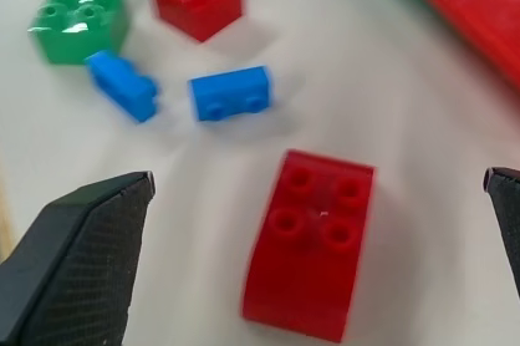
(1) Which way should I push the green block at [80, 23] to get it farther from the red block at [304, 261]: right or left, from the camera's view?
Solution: left
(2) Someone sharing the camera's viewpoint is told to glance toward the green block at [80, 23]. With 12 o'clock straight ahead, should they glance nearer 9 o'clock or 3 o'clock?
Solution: 9 o'clock
